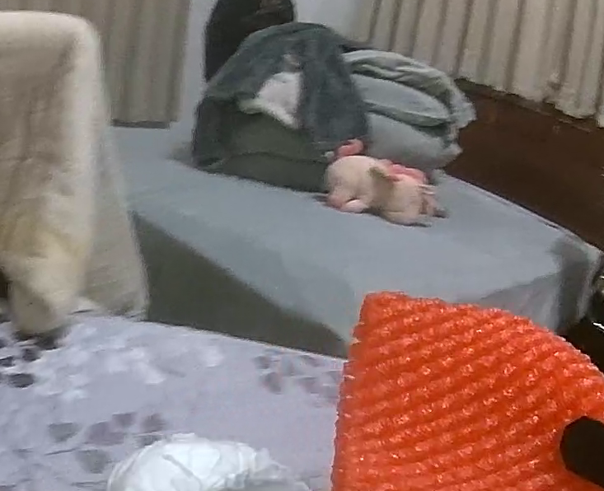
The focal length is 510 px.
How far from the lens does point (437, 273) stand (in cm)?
99.4

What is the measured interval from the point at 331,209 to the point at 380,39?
6.570ft

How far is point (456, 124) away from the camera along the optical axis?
1.507m

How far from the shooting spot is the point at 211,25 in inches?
107.71

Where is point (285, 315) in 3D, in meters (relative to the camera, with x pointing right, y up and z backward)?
(-0.024, -0.103, -0.744)

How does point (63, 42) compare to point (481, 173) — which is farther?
point (481, 173)

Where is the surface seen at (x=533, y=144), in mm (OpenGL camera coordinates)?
(1174, 566, -2350)

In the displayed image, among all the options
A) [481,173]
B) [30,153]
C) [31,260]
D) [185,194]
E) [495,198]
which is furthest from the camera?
[481,173]

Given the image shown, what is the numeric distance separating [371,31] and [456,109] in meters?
1.645

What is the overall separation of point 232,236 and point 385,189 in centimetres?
54.9

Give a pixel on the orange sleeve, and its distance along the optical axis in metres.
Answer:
(476, 439), 0.149 metres

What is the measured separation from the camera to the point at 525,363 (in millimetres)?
165

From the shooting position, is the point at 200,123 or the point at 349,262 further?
the point at 200,123

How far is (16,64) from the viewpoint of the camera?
397mm

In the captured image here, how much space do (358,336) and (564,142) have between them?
2.501 m

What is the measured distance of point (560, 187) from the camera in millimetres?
2255

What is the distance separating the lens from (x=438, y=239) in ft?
4.194

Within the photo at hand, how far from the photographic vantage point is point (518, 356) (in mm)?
168
